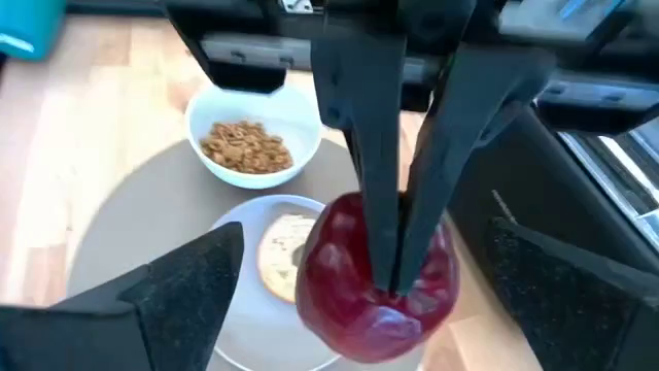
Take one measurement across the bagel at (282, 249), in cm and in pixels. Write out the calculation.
Real size: about 9.1 cm
Opposite edges: (272, 292), (292, 214)
Size in pixels = sqrt((292 - 272)^2 + (292 - 214)^2) = 81 px
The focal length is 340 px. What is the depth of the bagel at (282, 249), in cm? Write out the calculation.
Depth = focal length * real size / size in pixels = 340 * 9.1 / 81 = 38.2 cm
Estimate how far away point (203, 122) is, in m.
0.40
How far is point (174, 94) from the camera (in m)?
0.47
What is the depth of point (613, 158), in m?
0.31
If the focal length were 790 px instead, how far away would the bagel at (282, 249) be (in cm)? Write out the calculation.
Depth = focal length * real size / size in pixels = 790 * 9.1 / 81 = 88.8 cm
